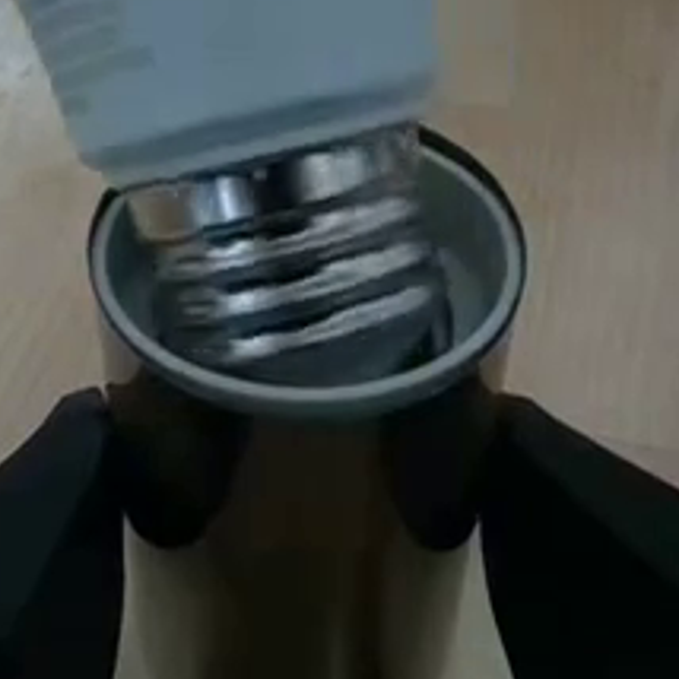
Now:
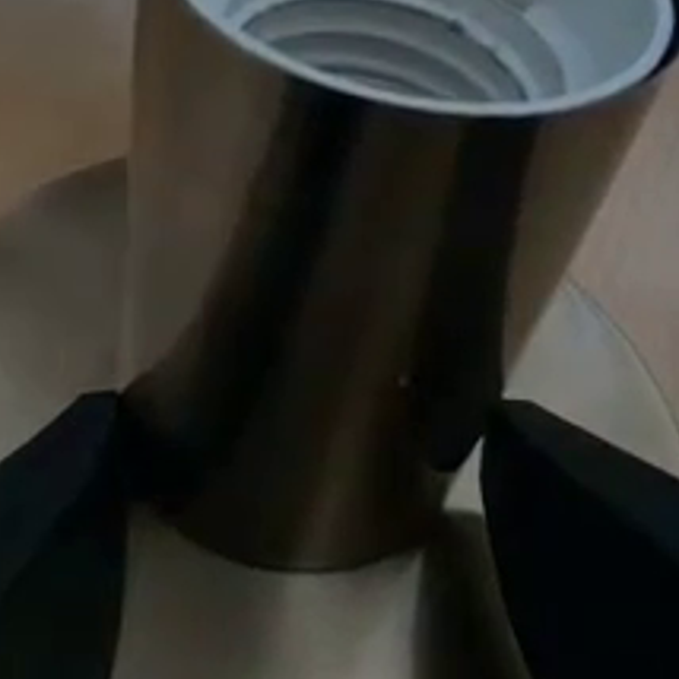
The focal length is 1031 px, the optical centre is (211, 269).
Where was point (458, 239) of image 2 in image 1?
moved
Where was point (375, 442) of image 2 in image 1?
moved
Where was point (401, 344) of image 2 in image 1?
moved
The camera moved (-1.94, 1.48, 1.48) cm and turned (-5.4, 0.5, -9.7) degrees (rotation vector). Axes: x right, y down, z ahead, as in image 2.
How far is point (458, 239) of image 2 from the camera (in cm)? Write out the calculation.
Match in image 1: it moved, so can't triangulate
Depth by eye: about 7.8 cm
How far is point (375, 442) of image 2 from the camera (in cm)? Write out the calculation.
Match in image 1: it moved, so can't triangulate
Depth by eye: about 9.8 cm
